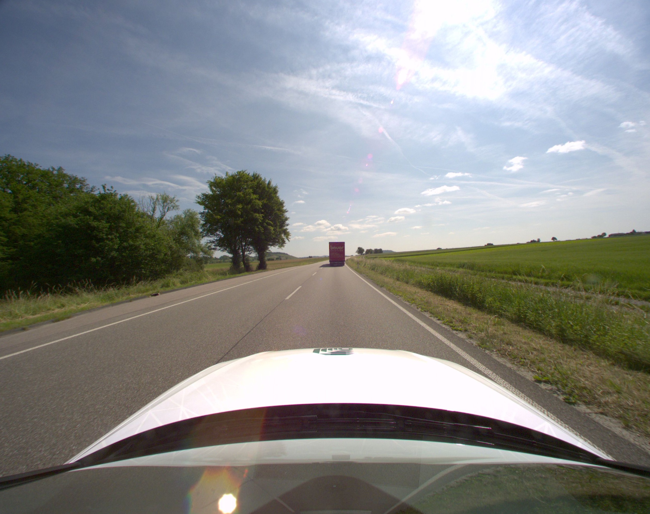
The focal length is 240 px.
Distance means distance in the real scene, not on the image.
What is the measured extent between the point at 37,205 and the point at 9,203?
3.25m

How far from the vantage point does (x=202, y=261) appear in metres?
40.9

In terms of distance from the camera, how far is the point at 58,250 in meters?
22.5

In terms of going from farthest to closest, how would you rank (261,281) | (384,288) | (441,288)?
1. (261,281)
2. (384,288)
3. (441,288)

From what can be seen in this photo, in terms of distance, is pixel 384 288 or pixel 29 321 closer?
pixel 29 321

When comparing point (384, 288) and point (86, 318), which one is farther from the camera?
point (384, 288)

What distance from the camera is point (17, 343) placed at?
4.90 meters

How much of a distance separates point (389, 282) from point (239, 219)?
1994cm

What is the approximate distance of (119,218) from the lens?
25086 mm

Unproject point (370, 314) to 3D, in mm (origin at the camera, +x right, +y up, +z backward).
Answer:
(1076, -1534, -6402)

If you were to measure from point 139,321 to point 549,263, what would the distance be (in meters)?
22.2

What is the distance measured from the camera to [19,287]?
22.2 meters

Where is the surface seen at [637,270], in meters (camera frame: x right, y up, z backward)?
(14.09, -0.66, -11.11)

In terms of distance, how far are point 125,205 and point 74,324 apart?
24437mm

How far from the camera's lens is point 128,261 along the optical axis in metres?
23.3

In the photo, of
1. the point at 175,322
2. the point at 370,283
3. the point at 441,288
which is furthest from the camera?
the point at 370,283

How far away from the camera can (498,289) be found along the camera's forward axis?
22.4 ft

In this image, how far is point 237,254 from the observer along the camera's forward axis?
101 feet

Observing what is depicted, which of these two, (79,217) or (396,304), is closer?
(396,304)

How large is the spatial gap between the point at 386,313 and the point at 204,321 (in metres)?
4.62

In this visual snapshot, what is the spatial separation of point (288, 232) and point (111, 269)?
20.6m

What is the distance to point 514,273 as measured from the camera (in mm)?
16491

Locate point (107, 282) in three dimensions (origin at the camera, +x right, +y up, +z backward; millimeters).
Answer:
(-24302, -2933, -26643)
